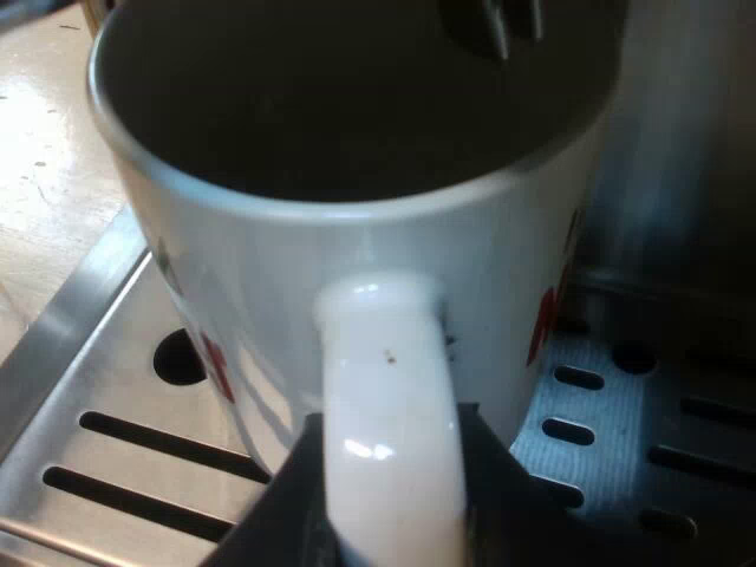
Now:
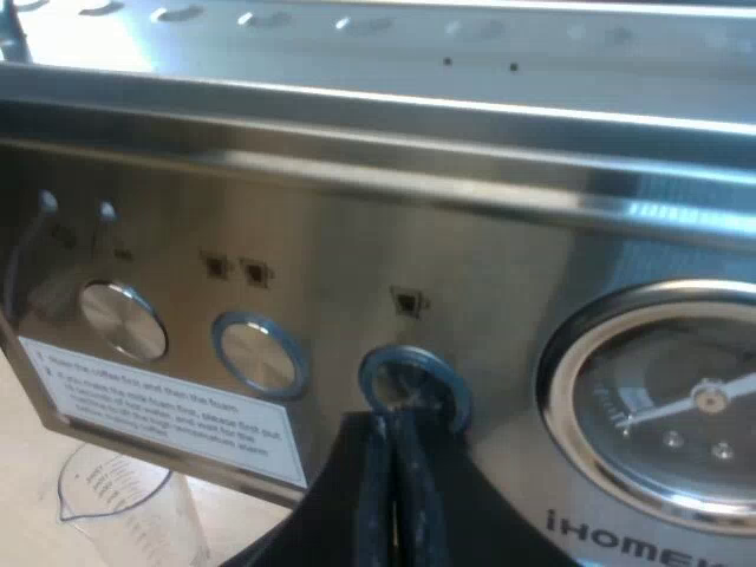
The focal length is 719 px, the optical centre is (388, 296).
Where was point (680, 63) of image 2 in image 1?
out of view
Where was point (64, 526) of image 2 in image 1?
out of view
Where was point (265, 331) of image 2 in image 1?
out of view
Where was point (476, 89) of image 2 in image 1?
out of view
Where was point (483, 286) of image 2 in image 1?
out of view
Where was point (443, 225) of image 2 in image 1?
out of view
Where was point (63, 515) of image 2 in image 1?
out of view
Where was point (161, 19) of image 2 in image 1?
out of view
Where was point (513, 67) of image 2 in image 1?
out of view
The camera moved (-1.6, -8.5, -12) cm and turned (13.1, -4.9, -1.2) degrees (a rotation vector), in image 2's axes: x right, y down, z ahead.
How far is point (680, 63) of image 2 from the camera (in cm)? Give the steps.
Match in image 1: out of view, so can't triangulate
Depth ~ 8.6 cm
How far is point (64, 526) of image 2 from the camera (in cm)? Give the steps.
Match in image 1: out of view, so can't triangulate
Depth ~ 43.2 cm
